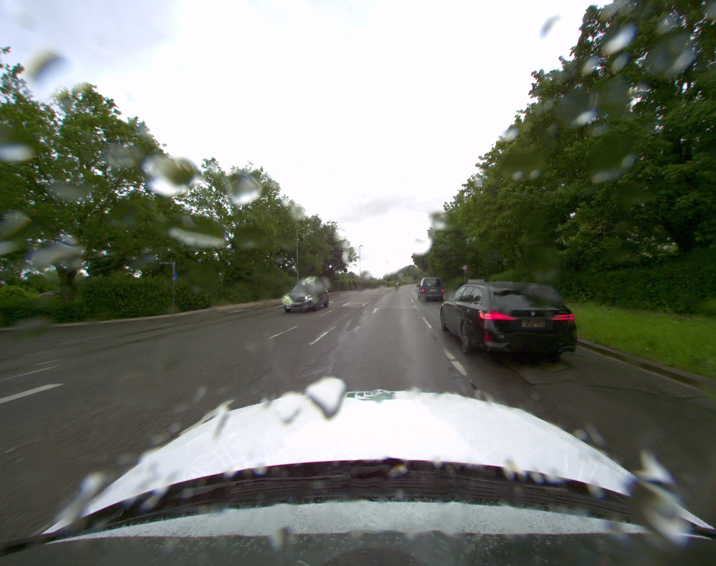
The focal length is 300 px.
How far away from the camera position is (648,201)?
26.4ft

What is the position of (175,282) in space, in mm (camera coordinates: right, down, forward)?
(-12273, -19, 20487)

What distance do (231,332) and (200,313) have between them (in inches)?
432

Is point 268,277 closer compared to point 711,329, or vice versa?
point 711,329

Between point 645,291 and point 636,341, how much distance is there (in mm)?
7409

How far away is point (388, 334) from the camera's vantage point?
8.60 metres

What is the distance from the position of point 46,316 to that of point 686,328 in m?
27.9

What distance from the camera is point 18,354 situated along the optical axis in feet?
26.0

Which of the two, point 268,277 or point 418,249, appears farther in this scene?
point 418,249

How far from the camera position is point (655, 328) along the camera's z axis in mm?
5678

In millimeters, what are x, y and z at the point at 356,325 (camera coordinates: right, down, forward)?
(-35, 1470, 10583)

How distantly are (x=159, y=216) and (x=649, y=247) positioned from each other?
29.3 meters

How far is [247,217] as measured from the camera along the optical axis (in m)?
23.7

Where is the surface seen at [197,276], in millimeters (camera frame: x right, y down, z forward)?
(-11689, -491, 22161)

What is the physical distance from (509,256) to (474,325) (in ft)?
89.7

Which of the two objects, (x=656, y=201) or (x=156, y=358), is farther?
(x=656, y=201)

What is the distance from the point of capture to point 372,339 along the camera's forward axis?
7.96m

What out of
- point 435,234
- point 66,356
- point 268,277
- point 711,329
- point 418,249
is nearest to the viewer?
point 711,329

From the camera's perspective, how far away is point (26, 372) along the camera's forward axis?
232 inches

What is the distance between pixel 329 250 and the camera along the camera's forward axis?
49260 mm

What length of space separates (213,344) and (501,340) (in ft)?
22.4

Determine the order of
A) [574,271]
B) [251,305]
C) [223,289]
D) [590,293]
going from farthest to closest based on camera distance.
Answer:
[223,289] → [251,305] → [574,271] → [590,293]

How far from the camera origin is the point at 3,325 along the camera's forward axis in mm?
17851
